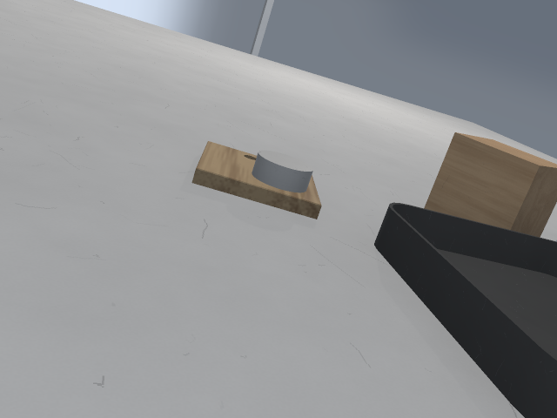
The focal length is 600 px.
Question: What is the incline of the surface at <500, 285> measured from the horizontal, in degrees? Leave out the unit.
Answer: 0

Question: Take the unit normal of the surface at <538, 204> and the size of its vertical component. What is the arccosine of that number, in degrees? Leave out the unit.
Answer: 90

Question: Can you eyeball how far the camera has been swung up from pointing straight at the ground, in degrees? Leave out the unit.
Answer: 73

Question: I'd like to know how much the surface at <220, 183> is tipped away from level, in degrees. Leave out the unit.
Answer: 90

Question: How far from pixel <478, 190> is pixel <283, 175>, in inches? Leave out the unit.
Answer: 5.3

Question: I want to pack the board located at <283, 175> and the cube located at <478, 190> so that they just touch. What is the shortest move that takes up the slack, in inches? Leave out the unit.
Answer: 3.2

